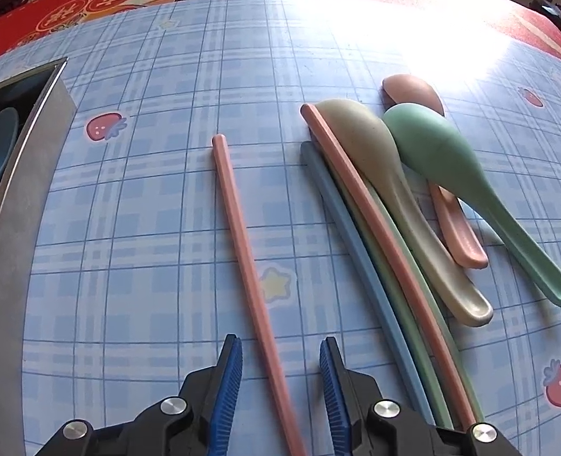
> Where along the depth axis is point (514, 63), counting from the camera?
10.2 in or so.
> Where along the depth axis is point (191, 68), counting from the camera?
8.2 in or so.
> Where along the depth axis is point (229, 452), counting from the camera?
4.2 in or so.
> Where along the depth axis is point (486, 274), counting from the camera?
5.7 in or so.
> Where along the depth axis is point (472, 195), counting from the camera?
6.0 in or so.
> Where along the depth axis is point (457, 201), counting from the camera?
6.2 in or so.
